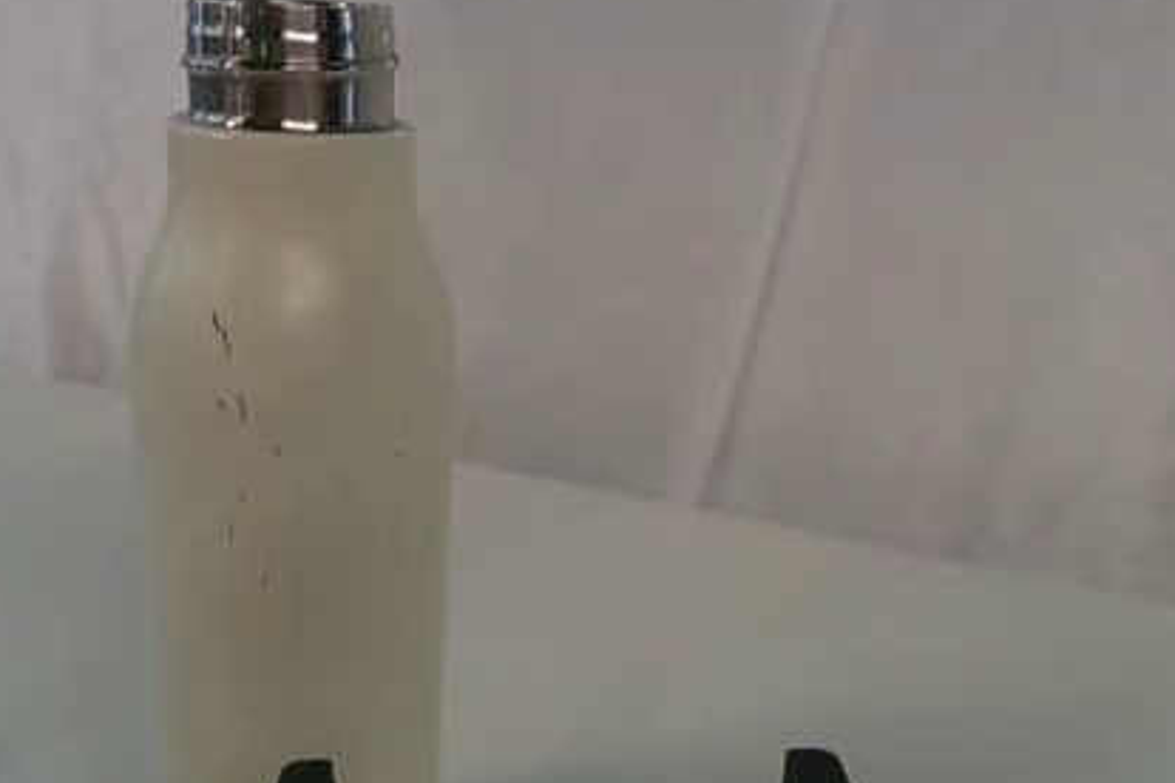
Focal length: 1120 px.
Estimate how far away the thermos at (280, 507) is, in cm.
22.2
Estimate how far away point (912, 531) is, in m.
0.557
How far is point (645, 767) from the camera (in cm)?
35.6
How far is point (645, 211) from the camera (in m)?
0.550
